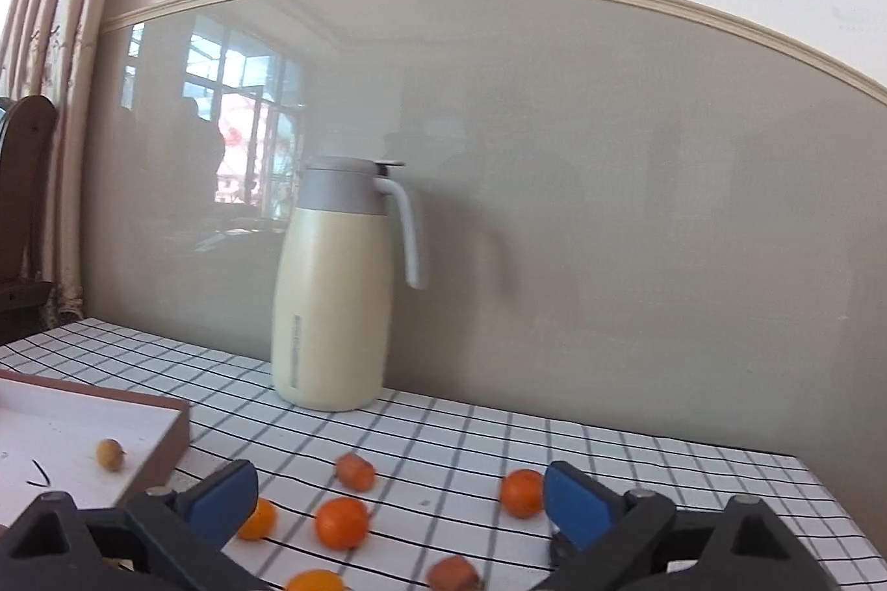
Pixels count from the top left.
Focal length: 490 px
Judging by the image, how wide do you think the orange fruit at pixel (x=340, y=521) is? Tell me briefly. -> To fit around the orange fruit at pixel (x=340, y=521), the fingers should spread 38 millimetres.
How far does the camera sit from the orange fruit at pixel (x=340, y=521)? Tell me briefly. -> The range from the camera to the orange fruit at pixel (x=340, y=521) is 320 millimetres.
